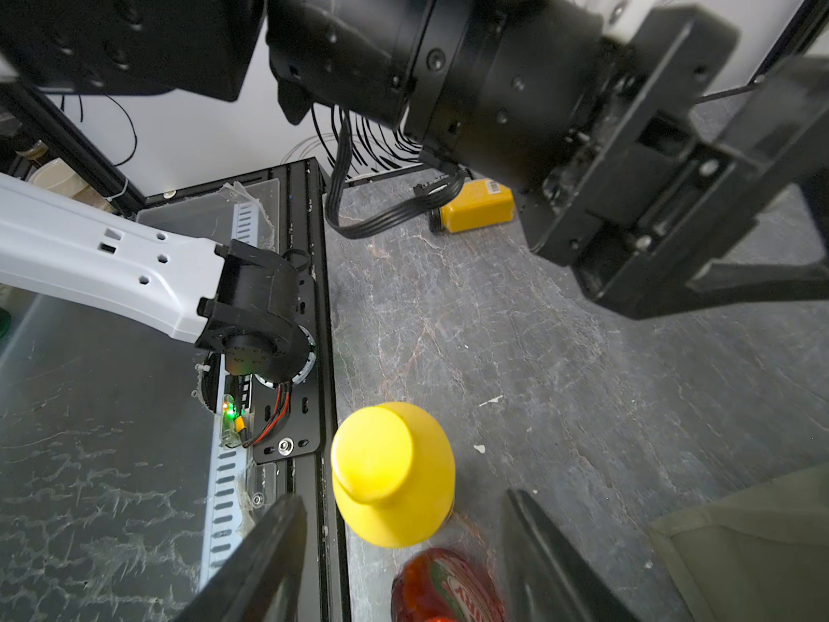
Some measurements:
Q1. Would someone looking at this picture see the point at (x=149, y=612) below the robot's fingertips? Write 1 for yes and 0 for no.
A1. 1

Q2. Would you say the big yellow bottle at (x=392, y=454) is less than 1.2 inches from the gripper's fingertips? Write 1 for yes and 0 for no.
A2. 1

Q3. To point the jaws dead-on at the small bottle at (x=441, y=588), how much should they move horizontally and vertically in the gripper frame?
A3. 0.8 inches right / 4.9 inches down

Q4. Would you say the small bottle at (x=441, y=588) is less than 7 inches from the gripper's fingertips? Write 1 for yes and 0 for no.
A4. 1

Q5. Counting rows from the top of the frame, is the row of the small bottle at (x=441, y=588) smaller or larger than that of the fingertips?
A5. larger

